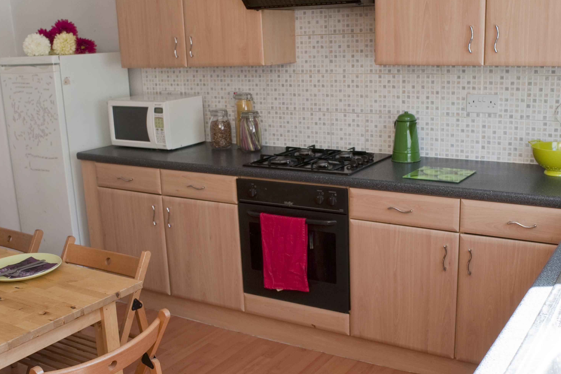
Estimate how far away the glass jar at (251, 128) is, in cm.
352.0
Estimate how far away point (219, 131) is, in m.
3.64
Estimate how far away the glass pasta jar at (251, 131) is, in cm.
352.0
